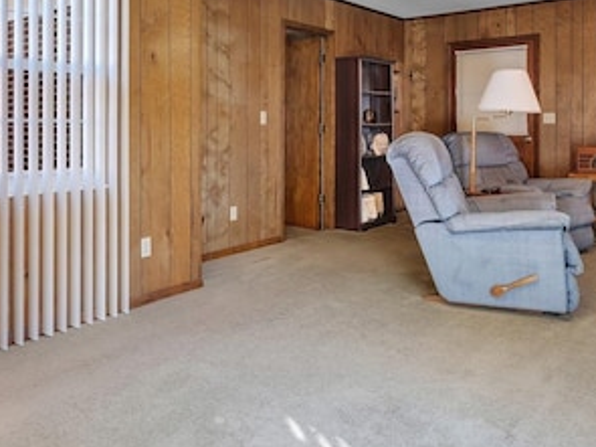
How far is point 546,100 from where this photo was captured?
6.27 meters

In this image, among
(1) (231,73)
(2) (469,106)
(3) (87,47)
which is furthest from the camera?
(2) (469,106)

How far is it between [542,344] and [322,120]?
3.40 m

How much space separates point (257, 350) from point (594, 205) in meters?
4.53

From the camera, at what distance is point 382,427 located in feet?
7.34

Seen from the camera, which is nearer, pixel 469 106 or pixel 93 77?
pixel 93 77

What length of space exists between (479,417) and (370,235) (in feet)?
11.4

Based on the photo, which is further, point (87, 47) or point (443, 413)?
point (87, 47)

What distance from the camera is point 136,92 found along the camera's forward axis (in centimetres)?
331

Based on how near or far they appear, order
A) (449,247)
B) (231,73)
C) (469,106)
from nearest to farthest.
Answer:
(449,247) → (231,73) → (469,106)

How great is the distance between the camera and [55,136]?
114 inches

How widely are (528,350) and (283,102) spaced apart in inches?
131

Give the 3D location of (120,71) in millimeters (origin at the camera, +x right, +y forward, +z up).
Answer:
(-1017, 3141, 866)

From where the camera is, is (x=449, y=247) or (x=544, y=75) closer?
(x=449, y=247)

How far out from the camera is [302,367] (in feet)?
8.95

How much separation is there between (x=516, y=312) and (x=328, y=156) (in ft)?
9.37

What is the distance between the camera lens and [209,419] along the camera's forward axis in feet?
7.36

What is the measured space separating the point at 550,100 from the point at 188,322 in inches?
190

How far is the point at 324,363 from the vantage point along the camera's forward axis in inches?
109

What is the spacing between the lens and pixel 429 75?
696 centimetres

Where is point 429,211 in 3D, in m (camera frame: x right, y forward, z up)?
(0.77, 3.54, 0.09)

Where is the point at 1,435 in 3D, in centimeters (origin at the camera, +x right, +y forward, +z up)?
(-105, 208, -73)

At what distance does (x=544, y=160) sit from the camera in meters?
6.38
